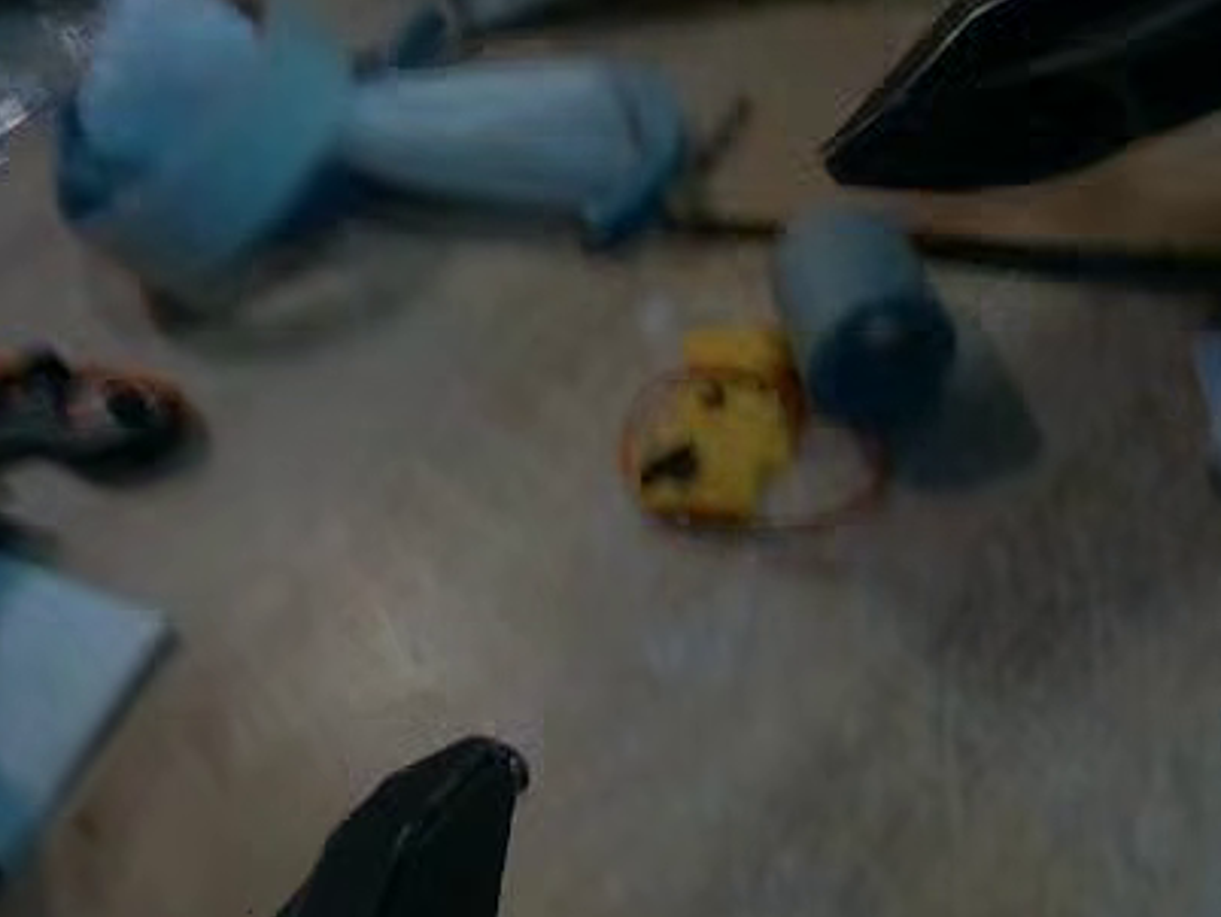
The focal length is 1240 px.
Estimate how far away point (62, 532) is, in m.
0.276
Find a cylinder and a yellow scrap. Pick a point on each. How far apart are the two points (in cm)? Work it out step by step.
Cylinder: pixel (861, 350), depth ≈ 22.3 cm
Yellow scrap: pixel (724, 423), depth ≈ 24.1 cm
Gap across the image ≈ 2.7 cm
Depth gap = 24.1 - 22.3 = 1.8 cm
Straight-line distance = √(gap across the image² + depth gap²) = √(2.7² + 1.8²) = 3.2 cm
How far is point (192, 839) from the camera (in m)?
0.221
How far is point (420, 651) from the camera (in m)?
0.233
